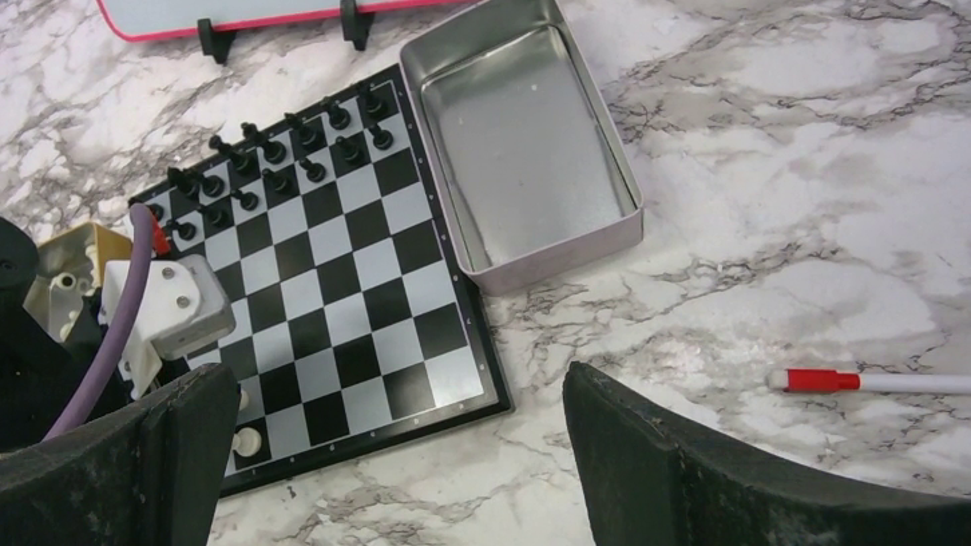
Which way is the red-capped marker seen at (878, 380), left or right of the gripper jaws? right
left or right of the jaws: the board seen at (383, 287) left
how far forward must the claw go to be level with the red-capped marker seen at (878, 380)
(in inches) 3.2
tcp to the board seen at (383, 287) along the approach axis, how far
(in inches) 7.5
